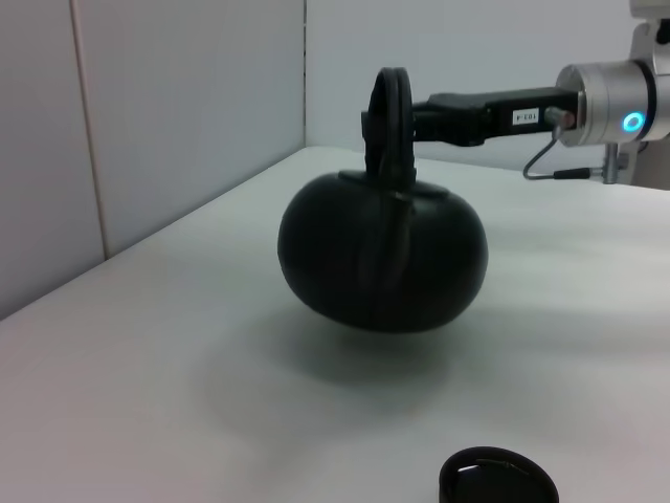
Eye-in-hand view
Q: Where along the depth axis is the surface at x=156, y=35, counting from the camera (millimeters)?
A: 560
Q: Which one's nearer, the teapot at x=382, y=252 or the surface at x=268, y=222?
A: teapot at x=382, y=252
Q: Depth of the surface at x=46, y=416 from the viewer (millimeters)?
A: 366
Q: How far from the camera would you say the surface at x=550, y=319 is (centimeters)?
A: 47.2
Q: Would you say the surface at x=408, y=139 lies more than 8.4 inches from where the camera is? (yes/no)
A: yes
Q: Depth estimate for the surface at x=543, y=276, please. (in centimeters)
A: 53.4
